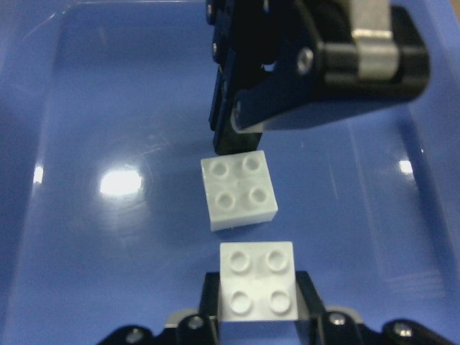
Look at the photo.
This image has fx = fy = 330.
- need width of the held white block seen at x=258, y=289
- 3.1 cm
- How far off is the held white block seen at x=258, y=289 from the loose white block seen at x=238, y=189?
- 4.5 cm
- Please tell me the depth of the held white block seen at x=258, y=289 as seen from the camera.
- 13.8 cm
